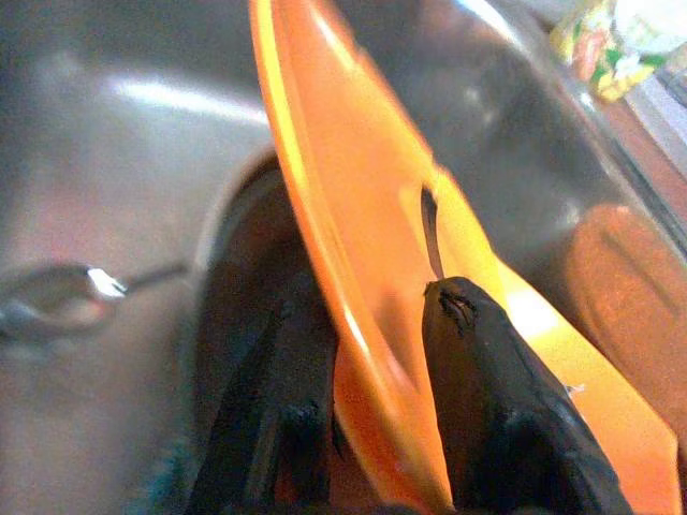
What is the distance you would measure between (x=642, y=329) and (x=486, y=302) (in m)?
0.226

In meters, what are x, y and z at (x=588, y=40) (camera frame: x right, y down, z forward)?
(0.190, -0.173, 0.332)

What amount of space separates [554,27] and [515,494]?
41.3 cm

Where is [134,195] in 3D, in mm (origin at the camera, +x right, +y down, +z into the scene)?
(-117, -36, 238)

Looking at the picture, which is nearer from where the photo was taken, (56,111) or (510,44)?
(56,111)

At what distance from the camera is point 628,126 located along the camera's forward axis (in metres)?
0.353

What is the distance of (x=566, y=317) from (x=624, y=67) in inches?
8.41

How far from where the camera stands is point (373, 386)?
0.238 feet

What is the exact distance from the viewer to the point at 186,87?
0.917 ft

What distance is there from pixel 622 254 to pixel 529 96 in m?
0.129

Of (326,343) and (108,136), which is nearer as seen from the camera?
(326,343)

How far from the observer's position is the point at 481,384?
0.066m

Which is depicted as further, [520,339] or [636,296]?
[636,296]

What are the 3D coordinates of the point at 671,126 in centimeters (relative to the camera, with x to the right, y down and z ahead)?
(27.5, -11.4, 35.9)

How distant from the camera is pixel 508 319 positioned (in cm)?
7.8

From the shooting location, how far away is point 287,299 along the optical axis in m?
0.076

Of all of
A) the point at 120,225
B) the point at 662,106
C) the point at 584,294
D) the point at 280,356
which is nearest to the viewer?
the point at 280,356

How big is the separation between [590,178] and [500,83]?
0.315 feet

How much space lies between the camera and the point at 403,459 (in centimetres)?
7.3

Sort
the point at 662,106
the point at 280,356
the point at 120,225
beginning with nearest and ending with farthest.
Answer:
1. the point at 280,356
2. the point at 120,225
3. the point at 662,106

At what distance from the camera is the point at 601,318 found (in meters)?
0.266

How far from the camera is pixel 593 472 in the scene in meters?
0.056
